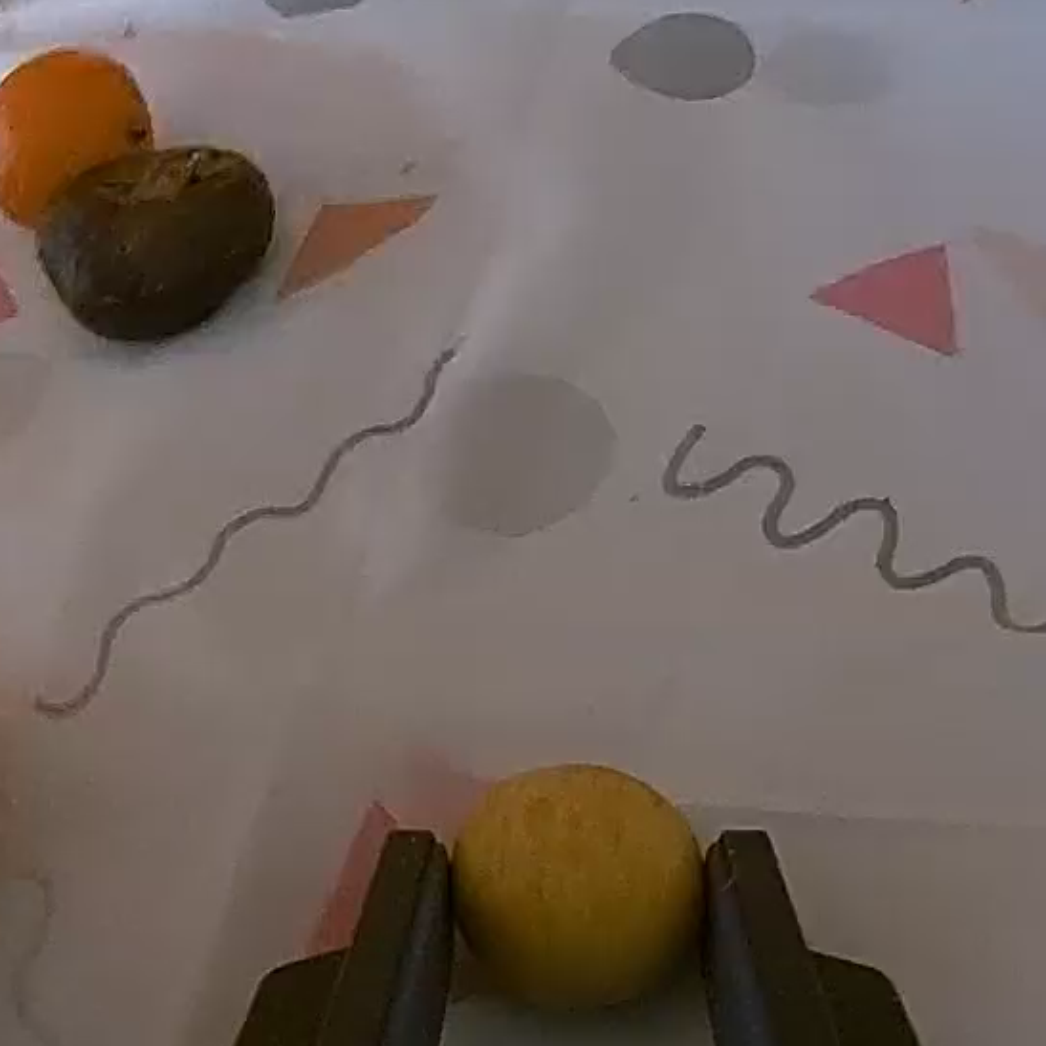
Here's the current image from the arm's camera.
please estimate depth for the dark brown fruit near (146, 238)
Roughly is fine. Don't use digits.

Nineteen centimetres

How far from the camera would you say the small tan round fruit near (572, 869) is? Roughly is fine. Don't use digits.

Eleven centimetres

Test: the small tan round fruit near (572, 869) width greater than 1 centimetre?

Yes

